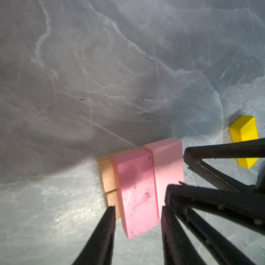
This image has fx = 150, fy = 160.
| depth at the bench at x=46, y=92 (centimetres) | 10.8 |
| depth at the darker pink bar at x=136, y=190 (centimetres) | 11.4 |
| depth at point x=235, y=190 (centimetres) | 12.2 |
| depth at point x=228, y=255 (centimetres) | 7.7 |
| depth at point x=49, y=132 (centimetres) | 11.2 |
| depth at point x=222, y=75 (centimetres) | 17.0 |
